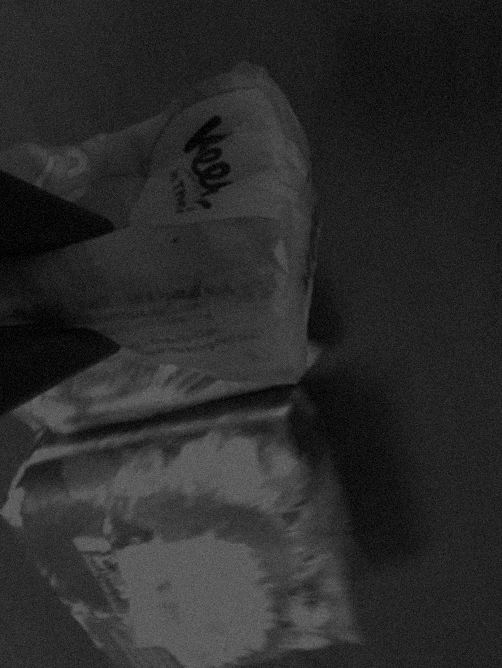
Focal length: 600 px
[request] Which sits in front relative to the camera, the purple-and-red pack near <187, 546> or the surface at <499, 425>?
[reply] purple-and-red pack near <187, 546>
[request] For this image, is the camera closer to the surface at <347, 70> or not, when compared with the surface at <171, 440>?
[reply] Yes
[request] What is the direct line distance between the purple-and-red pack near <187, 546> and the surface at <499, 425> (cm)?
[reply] 15.3
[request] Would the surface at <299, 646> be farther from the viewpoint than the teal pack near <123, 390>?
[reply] Yes
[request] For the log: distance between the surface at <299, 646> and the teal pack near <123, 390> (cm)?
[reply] 15.3
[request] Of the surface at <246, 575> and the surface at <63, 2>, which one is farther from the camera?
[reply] surface at <246, 575>
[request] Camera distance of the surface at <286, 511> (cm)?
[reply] 22.8
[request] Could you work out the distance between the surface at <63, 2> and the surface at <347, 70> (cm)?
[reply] 9.5
